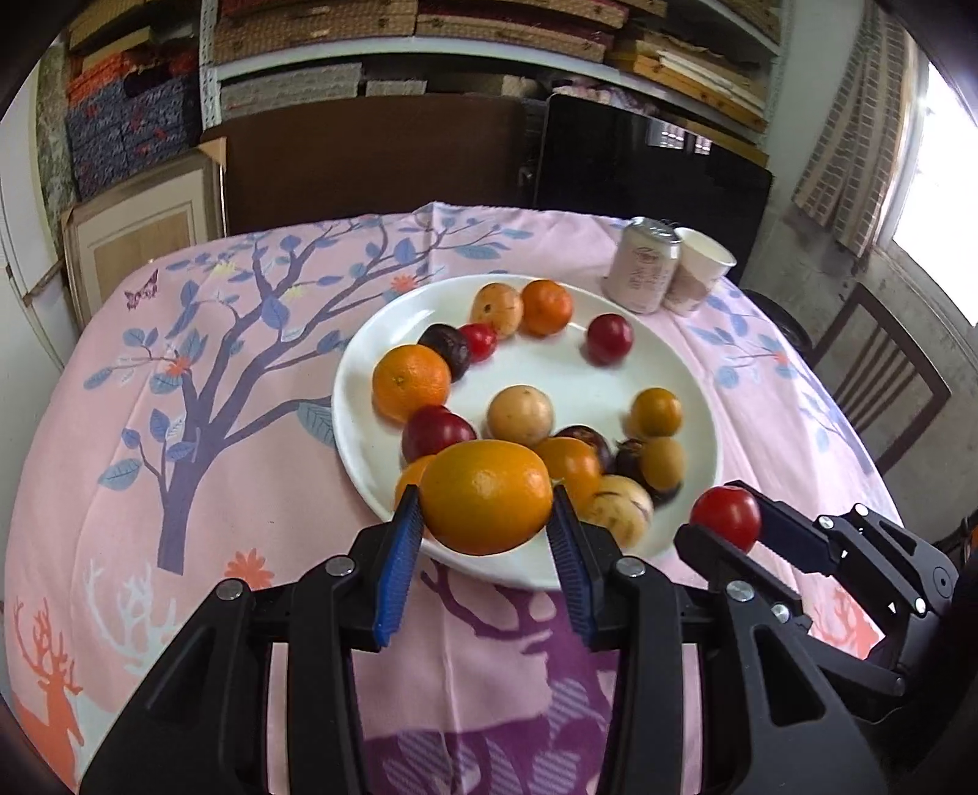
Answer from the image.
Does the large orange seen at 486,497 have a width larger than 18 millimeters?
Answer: Yes
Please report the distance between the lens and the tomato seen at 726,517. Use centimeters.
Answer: 10.5 centimeters
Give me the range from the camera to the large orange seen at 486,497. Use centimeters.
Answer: 10.1 centimeters
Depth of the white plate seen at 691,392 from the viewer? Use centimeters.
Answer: 25.3 centimeters
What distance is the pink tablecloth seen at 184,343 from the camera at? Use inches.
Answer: 10.3 inches
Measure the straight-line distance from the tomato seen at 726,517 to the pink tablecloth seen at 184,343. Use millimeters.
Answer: 402 millimeters
